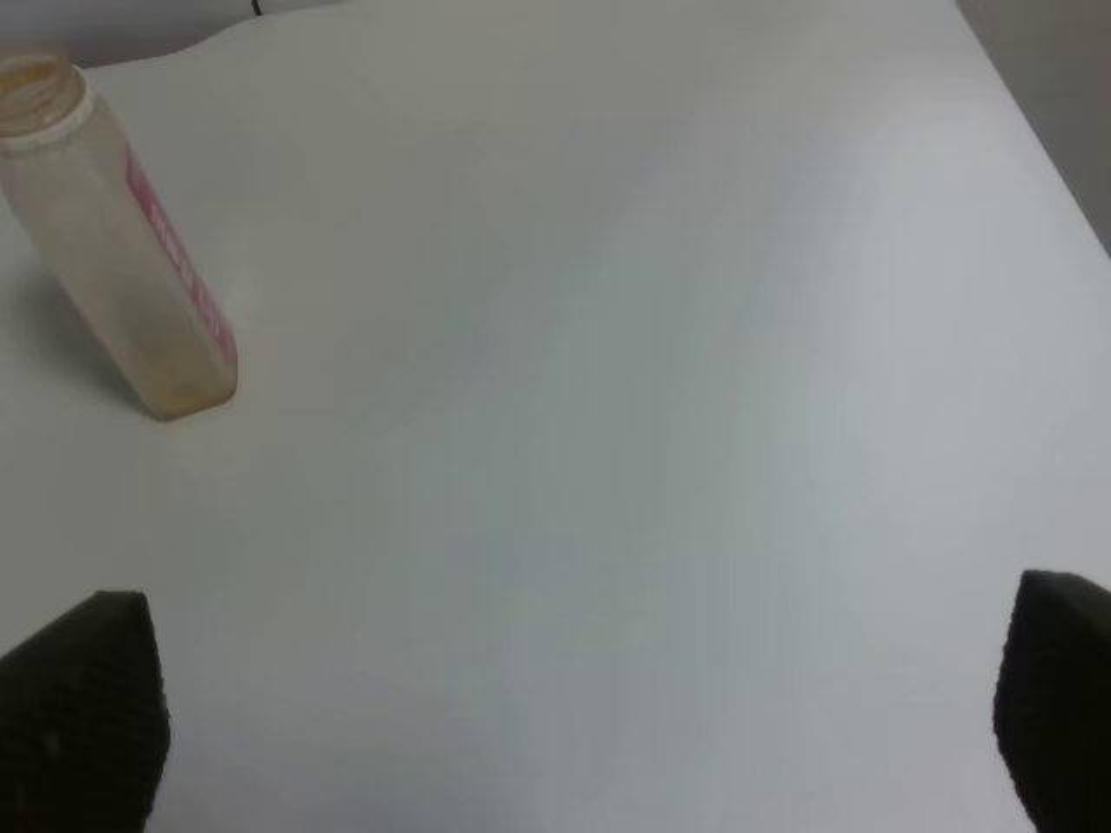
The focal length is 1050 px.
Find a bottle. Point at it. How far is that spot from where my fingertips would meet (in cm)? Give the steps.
Where the fingertips would meet: at (580, 680), depth ≈ 12.0 cm
Bottle: at (78, 191), depth ≈ 34.0 cm
Forward = object depth - fingertip depth = 34.0 - 12.0 = 22.0 cm
Right of the fingertips ≈ -15.5 cm
Down from the fingertips ≈ -10.2 cm
Straight-line distance = √(forward² + right² + down²) = √(22.0² + (-15.5)² + (-10.2)²) = 28.8 cm
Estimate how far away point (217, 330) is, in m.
0.43
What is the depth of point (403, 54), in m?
0.59
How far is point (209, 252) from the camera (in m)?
0.50
